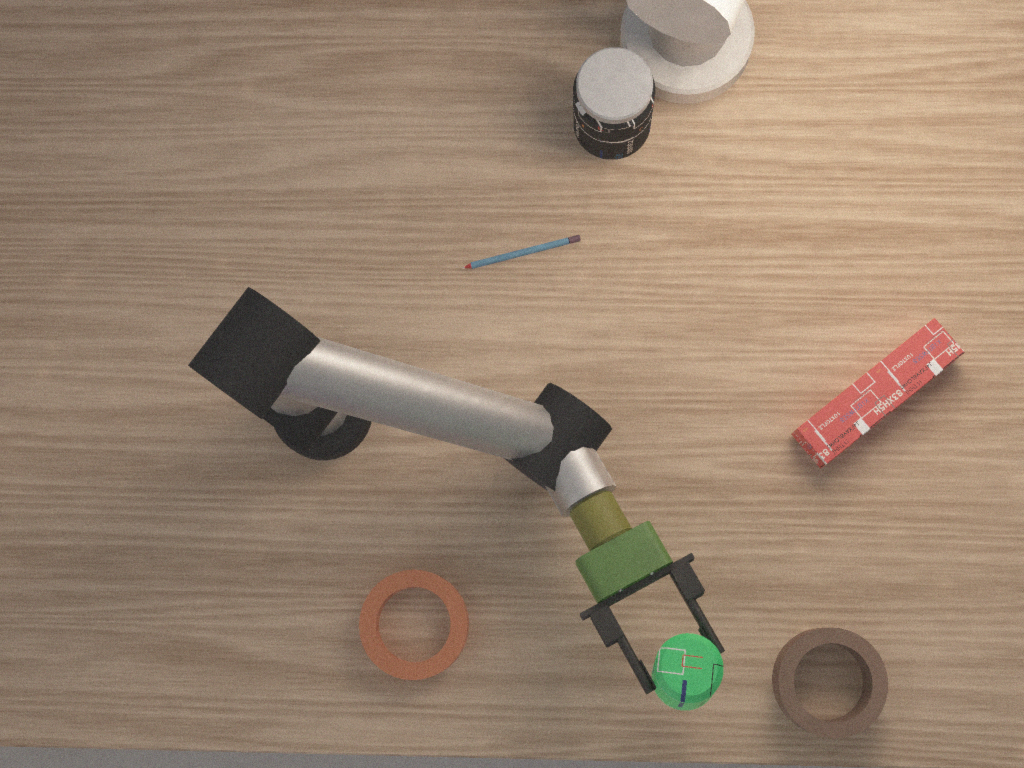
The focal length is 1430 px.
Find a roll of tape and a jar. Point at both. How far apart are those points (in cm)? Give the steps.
Roll of tape: at (870, 676), depth ≈ 139.6 cm
Jar: at (687, 671), depth ≈ 128.4 cm
Gap across the image ≈ 19.5 cm
Depth gap = 139.6 - 128.4 = 11.2 cm
Straight-line distance = sqrt(gap across the image^2 + depth gap^2) = sqrt(19.5^2 + 11.2^2) = 22.5 cm
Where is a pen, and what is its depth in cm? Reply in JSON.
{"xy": [523, 252], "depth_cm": 152.1}
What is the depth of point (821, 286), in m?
1.508
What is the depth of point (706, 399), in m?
1.492
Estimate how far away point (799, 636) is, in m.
1.414
